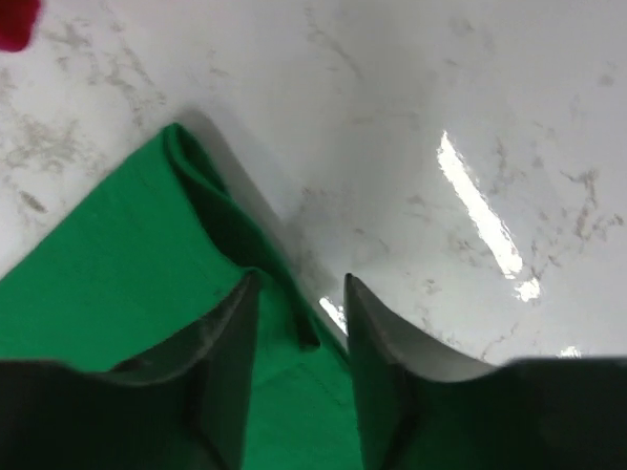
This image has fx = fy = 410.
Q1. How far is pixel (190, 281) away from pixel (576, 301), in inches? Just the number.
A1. 5.9

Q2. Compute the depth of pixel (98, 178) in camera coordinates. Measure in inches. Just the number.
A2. 6.6

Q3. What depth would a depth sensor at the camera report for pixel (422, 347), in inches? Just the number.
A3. 3.3

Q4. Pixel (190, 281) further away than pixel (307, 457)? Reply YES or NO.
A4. NO

